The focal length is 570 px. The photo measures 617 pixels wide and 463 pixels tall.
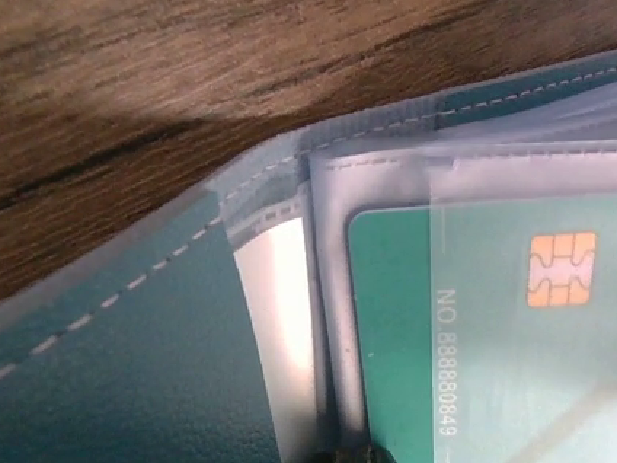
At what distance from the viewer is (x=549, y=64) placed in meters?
0.094

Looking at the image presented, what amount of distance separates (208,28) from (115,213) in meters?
0.023

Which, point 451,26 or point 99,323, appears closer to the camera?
point 99,323

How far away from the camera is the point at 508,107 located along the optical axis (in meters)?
0.089

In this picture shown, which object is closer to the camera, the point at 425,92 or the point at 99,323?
the point at 99,323

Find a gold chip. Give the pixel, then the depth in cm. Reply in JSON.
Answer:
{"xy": [560, 271], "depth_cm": 7.6}

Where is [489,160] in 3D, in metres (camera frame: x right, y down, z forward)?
(0.023, -0.009, 0.070)

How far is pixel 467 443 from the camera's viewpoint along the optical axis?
0.089 m

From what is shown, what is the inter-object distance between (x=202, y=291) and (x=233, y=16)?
0.032m

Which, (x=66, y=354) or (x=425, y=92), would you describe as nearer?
(x=66, y=354)

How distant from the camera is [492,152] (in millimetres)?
70

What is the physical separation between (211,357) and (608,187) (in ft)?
0.179

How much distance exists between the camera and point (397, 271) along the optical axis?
0.250ft

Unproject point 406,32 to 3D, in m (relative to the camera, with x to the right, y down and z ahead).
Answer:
(0.013, -0.027, 0.078)

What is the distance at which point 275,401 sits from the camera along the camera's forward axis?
7.7 centimetres

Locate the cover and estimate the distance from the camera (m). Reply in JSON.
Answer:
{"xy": [69, 430], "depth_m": 0.058}

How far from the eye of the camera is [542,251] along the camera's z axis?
0.075 metres

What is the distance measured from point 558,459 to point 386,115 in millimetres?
63

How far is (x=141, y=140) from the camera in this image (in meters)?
0.066
